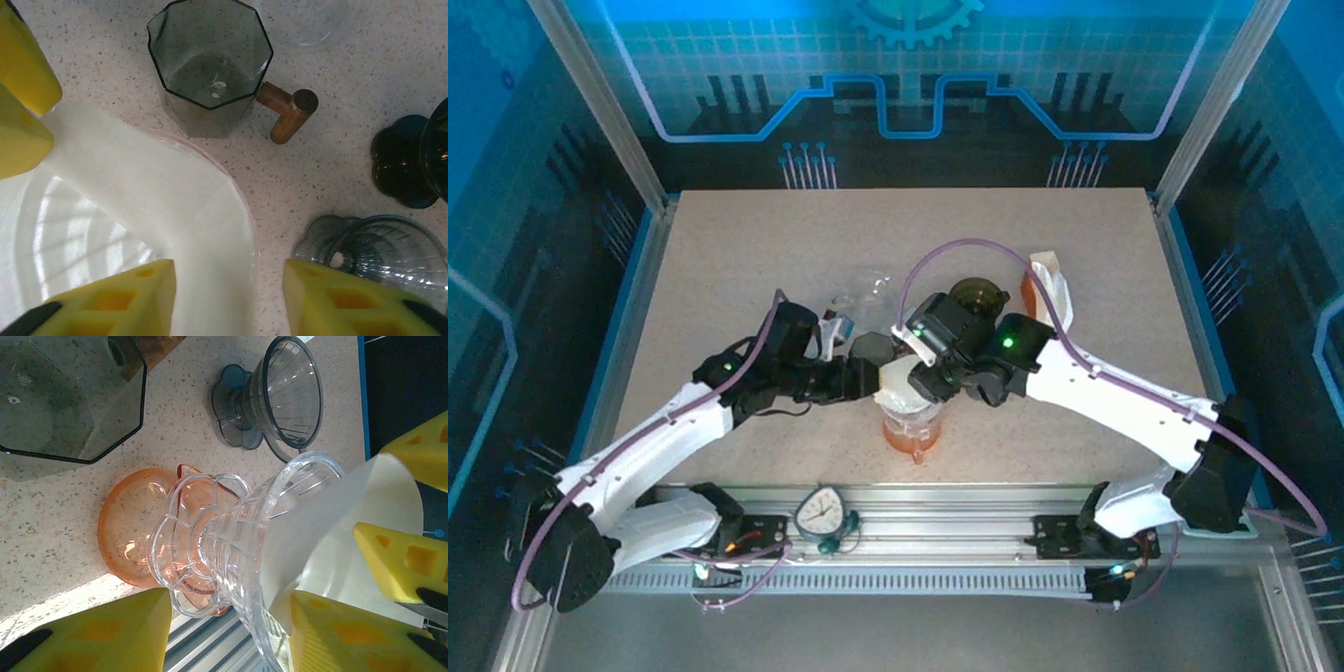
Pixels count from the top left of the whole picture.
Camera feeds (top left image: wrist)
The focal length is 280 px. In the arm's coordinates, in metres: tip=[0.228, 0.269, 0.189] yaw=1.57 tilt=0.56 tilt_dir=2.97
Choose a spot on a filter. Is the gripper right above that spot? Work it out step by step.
Filter: pixel (140, 182)
Spot straight below the gripper: (209, 222)
Offset right in the picture ≈ -0.034 m
Offset up in the picture ≈ 0.031 m
Picture right, in the arm's axes = (cos(yaw), sin(yaw)) = (cos(1.57), sin(1.57)) = (0.001, 1.000)
Picture up, in the arm's axes = (-sin(yaw), cos(yaw)) = (-1.000, 0.001)
Move = offset right * picture right + offset up * picture up = -0.034 * (0.001, 1.000) + 0.031 * (-1.000, 0.001) = (-0.031, -0.034) m
Target = tip + move = (0.228, 0.269) + (-0.031, -0.034) = (0.197, 0.235) m
Length of the move = sqrt((-0.031)^2 + (-0.034)^2) = 0.046 m
Lined up (within 0.02 m)? 0.046 >= 0.02, so no
